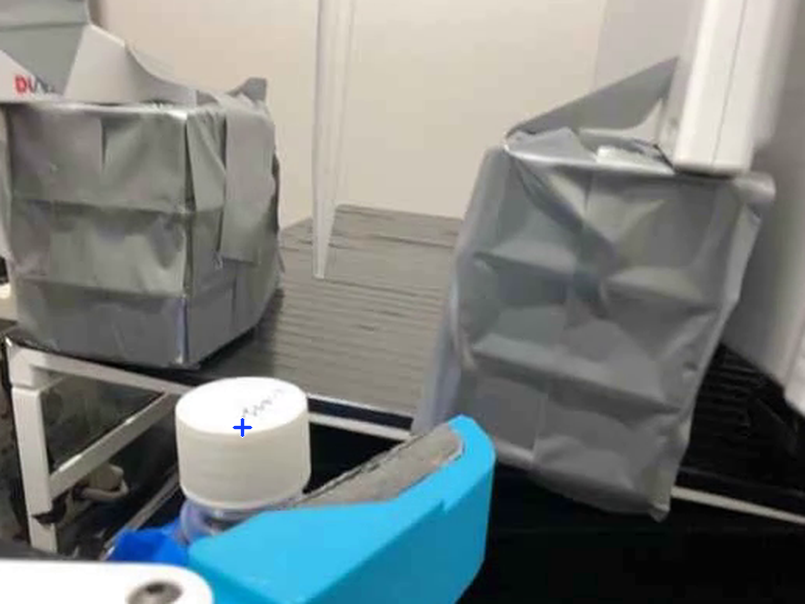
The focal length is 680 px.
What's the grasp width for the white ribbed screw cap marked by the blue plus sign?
approx. 0.037 metres

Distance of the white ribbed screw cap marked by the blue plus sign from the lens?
approx. 0.189 metres

